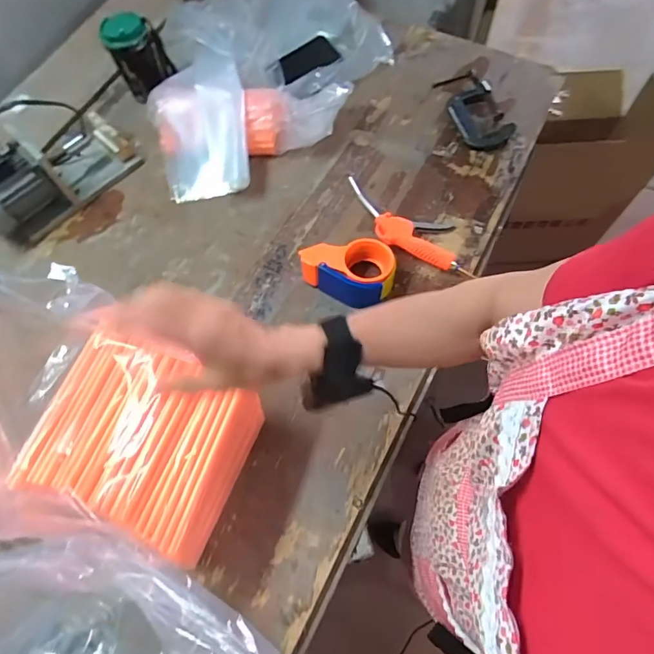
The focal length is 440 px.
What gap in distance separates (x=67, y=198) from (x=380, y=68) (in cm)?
64.8

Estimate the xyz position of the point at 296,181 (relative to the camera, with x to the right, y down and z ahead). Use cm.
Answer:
(-5.7, -26.5, 83.0)

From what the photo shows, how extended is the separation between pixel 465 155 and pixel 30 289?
72.0cm

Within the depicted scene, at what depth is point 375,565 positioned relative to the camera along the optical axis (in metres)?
1.192

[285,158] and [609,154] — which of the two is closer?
[285,158]

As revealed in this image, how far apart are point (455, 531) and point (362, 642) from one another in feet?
2.722

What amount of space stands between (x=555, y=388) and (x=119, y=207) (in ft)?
2.629

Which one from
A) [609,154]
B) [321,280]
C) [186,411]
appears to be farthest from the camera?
[609,154]

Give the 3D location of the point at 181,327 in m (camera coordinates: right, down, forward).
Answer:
(-0.119, 0.001, 0.357)

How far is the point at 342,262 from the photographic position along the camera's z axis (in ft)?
2.264

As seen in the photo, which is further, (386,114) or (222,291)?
(386,114)

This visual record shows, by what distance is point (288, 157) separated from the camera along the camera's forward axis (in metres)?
0.846

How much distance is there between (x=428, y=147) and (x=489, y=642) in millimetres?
795

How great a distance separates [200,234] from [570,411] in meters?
0.691

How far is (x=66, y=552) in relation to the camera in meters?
0.375

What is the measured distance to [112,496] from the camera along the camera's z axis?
0.435 meters

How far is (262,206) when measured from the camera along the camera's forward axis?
80.3 cm

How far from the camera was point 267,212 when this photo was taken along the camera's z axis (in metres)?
0.797

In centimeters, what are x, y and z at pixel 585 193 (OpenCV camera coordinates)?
(73.3, -37.6, 130.9)

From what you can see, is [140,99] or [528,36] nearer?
[140,99]

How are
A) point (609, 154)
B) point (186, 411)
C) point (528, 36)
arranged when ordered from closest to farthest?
1. point (186, 411)
2. point (609, 154)
3. point (528, 36)

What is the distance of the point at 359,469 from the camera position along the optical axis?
1.967 feet

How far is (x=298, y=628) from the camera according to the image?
0.521 meters
